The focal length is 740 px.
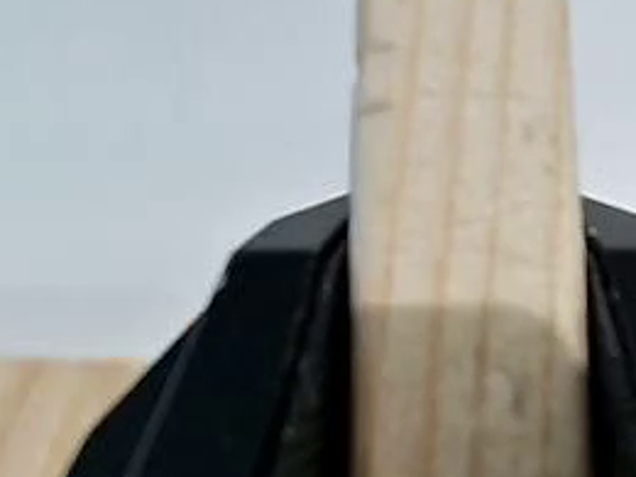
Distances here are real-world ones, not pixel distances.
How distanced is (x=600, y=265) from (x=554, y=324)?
0.010 meters

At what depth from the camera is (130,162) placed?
0.616ft

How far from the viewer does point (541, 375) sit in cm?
6.7

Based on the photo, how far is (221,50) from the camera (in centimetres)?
19.4

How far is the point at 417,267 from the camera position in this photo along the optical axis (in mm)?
72

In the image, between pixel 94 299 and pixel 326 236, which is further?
pixel 94 299

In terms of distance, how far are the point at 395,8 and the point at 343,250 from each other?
27 mm

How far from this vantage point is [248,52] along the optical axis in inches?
7.57

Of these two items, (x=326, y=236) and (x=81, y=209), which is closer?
(x=326, y=236)

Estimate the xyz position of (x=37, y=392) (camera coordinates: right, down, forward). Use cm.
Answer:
(-4.7, 2.6, 14.3)

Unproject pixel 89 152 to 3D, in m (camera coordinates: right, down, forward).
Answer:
(-0.054, -0.021, 0.191)

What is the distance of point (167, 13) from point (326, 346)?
0.152 metres

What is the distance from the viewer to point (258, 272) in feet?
0.251

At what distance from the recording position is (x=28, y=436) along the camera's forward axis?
140 mm

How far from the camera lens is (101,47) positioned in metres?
0.202

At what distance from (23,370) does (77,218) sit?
4.9 centimetres

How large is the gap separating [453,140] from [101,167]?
13.2 cm

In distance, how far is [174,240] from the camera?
178mm

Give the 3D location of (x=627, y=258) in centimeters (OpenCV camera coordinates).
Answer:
(3.2, 0.2, 7.3)

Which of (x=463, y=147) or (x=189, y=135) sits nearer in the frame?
(x=463, y=147)

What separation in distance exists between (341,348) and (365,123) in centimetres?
2.3
